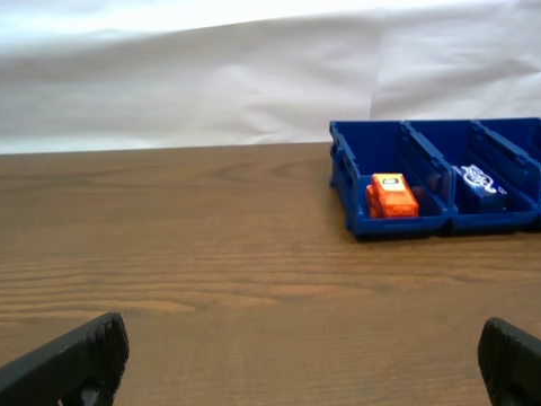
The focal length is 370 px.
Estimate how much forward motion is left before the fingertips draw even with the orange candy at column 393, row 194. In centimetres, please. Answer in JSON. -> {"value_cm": 29.4}
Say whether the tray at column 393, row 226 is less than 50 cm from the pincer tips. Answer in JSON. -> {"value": true}
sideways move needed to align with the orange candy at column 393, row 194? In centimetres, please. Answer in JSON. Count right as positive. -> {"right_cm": 8.8}
